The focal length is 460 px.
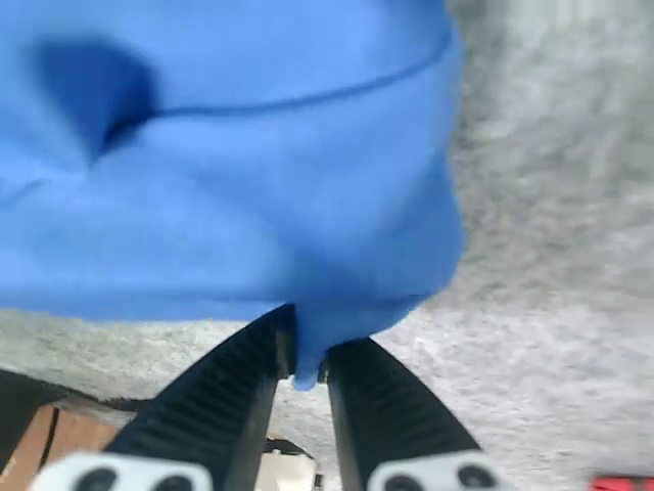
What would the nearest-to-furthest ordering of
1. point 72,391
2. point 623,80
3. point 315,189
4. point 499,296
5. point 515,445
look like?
point 623,80 < point 315,189 < point 499,296 < point 515,445 < point 72,391

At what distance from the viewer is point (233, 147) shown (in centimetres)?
8.2

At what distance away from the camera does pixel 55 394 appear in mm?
230

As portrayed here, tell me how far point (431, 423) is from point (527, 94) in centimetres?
6.1

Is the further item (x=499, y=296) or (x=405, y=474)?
(x=499, y=296)

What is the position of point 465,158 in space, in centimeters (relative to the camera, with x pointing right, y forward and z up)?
(2.3, 8.3, 1.6)

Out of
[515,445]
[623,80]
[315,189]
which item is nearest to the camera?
[623,80]

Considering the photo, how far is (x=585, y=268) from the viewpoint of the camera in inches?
3.94

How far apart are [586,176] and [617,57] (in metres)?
0.022

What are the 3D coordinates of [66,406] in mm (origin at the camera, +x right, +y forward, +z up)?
(-144, 247, -86)

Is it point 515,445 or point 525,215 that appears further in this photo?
point 515,445

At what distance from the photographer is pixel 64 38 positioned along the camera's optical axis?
72 millimetres

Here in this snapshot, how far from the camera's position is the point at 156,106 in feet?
0.268

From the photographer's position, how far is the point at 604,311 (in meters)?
0.110

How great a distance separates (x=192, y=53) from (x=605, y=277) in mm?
94

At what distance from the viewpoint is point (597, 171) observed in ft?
0.264

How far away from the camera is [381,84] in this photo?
74 mm

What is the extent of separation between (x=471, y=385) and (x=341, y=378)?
65mm

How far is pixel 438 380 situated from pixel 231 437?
0.086 metres

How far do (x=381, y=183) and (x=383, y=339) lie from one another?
66mm

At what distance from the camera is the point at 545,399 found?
0.151 m

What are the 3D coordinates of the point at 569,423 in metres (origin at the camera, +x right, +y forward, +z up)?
(0.081, 0.162, -0.062)
